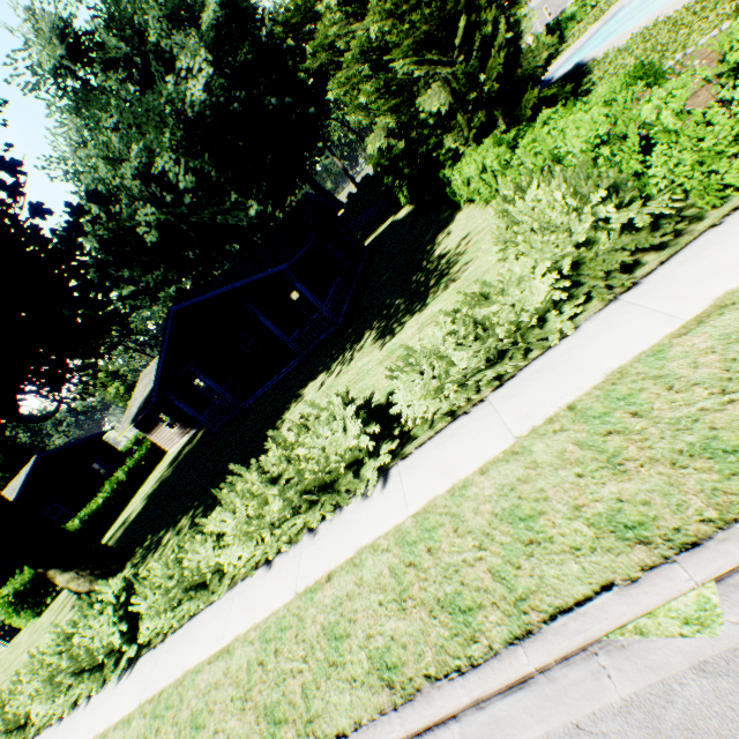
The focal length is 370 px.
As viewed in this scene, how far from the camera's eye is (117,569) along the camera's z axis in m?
14.3

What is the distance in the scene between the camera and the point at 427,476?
532 centimetres

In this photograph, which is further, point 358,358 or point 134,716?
point 358,358

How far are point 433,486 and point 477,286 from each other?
5.69m

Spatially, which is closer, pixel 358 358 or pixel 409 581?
pixel 409 581

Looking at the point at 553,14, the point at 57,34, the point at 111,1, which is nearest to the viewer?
the point at 57,34

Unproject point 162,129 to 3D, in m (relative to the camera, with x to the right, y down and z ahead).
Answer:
(-12.18, -14.08, 21.72)

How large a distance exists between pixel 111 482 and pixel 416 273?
1087 inches

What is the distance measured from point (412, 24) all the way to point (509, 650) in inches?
655

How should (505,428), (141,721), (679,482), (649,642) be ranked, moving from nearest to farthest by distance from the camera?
(649,642) → (679,482) → (505,428) → (141,721)

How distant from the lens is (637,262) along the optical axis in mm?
5480

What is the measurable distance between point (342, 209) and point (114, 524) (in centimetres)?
2750

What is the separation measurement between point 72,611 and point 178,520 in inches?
288

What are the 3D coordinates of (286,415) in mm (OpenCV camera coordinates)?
(-2941, 1625, 13164)

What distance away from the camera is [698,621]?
250 centimetres

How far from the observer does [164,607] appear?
23.3ft

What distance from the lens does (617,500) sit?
3.28 metres

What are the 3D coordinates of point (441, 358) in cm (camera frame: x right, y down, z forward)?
(116, -18, 594)

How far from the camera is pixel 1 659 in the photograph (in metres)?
19.0

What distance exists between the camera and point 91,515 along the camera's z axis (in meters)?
24.5

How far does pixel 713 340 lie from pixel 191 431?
2998 cm

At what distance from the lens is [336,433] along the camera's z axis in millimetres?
6250

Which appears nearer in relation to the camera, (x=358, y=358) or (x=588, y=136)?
(x=588, y=136)
